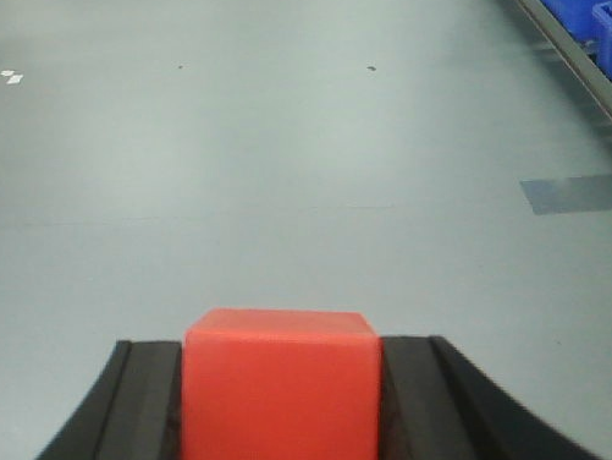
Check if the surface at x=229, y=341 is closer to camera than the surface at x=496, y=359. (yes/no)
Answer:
Yes.
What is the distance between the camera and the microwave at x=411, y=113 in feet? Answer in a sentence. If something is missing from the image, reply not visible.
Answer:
not visible
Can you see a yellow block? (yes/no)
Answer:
No.
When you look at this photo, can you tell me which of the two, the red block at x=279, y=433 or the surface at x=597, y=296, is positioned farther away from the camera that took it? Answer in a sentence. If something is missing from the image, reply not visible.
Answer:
The farther one is the surface at x=597, y=296.
